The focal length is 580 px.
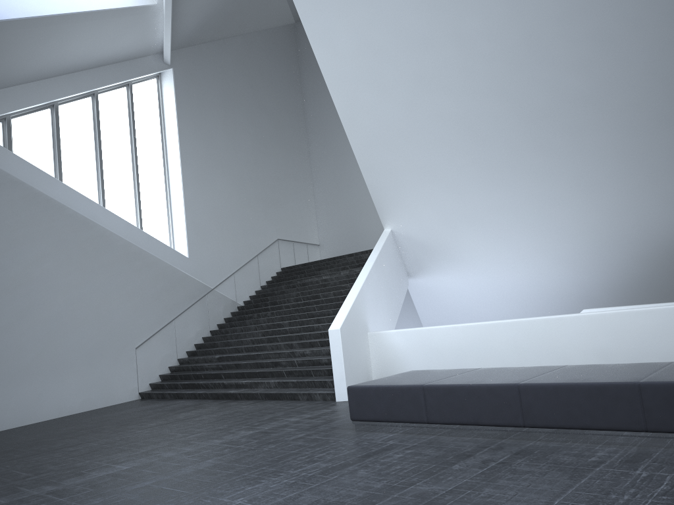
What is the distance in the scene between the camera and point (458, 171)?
1272cm

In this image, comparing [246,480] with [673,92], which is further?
[673,92]

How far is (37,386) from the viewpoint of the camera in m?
12.2

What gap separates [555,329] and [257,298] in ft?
38.6

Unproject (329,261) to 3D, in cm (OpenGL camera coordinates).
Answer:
(-26, -31, -2023)

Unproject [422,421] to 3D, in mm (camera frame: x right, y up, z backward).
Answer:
(981, -1929, -6670)

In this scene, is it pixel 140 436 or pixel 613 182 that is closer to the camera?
pixel 140 436

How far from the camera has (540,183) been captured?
11.8 meters

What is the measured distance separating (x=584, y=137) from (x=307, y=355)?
7055 millimetres

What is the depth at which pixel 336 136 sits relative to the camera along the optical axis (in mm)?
24381

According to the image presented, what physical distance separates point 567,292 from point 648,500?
11.1 metres

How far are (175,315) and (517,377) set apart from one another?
38.8ft

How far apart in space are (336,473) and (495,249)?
9.96 metres

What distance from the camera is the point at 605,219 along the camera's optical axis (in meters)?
11.7

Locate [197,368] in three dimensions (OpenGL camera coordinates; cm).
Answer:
(-355, -296, -1489)

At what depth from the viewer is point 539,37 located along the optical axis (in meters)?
9.24

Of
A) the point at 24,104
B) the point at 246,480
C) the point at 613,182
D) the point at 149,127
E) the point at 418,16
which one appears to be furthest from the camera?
the point at 149,127

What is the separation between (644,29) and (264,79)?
1658cm

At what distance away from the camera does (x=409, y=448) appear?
241 inches

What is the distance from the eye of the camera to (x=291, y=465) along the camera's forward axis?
5.93m

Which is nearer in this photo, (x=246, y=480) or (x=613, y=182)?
(x=246, y=480)

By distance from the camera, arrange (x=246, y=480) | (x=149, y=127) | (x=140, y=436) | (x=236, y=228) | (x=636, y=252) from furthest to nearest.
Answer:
(x=236, y=228) > (x=149, y=127) > (x=636, y=252) > (x=140, y=436) > (x=246, y=480)

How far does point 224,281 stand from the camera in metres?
18.6
